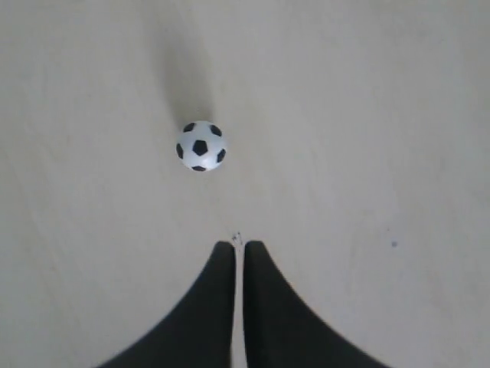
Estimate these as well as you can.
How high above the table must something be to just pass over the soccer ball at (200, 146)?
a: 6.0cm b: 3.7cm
b: 3.7cm
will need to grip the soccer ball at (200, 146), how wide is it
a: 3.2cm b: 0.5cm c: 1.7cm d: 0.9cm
a: 3.2cm
